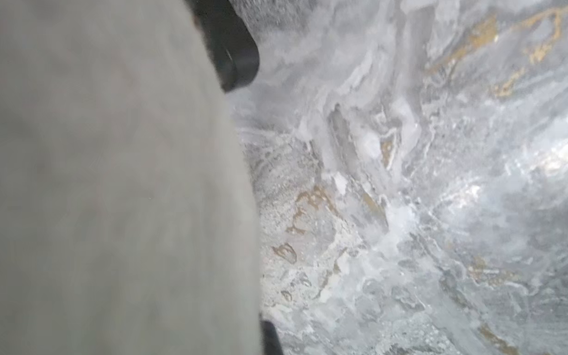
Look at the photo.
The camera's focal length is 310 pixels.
- farther target (the spot at pixel (410,11), the spot at pixel (405,181)): the spot at pixel (405,181)
- foreground pick, the spot at pixel (267,127) vs the spot at pixel (560,30): the spot at pixel (560,30)
- the spot at pixel (410,299)-the spot at pixel (533,232) closer to camera: the spot at pixel (533,232)
- the spot at pixel (502,293) depth (from camera): 161 millimeters
- straight-line distance the spot at pixel (560,30) to the spot at pixel (533,232): 75 millimeters
